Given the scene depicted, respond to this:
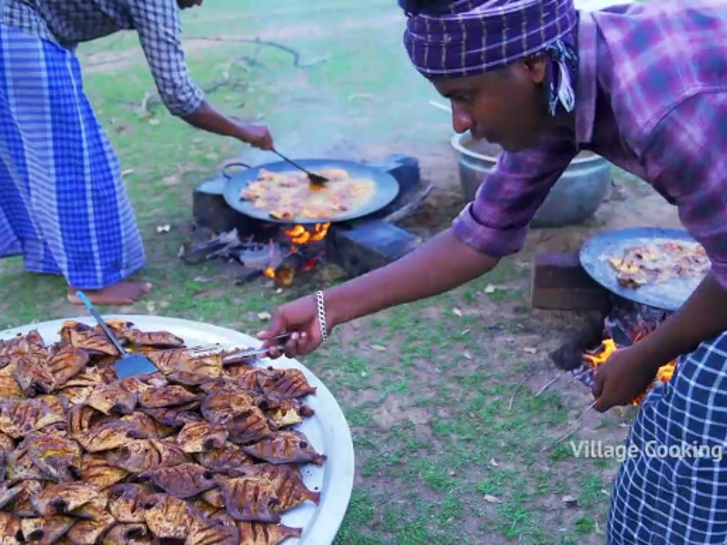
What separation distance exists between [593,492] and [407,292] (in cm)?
144

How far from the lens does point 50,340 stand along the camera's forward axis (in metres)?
2.90

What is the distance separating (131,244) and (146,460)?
2.88 metres

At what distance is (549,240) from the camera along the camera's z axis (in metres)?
5.22

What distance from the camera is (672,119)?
4.93 feet

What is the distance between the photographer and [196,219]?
18.7ft

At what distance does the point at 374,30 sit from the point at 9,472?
1072cm

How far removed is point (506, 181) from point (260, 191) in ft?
10.4

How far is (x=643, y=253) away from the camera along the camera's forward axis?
415 cm

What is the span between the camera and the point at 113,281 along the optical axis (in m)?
4.78

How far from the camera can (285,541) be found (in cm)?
200

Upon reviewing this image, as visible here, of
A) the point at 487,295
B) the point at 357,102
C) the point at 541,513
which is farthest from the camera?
the point at 357,102

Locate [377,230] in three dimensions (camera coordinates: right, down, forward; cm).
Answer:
(9, -27, 491)

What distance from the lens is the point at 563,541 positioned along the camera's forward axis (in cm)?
302

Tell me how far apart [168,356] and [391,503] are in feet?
3.97

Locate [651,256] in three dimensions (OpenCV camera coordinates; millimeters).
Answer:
(1574, -89, 4103)

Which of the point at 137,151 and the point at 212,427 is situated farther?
the point at 137,151

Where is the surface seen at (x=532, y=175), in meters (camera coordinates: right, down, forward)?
(0.50, -0.28, 2.20)

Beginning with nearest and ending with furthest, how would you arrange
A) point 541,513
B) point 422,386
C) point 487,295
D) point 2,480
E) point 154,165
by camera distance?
point 2,480 → point 541,513 → point 422,386 → point 487,295 → point 154,165

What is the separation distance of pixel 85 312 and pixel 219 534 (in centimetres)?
311

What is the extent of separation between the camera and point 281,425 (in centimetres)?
243

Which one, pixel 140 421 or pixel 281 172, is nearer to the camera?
pixel 140 421

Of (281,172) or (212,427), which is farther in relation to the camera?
(281,172)
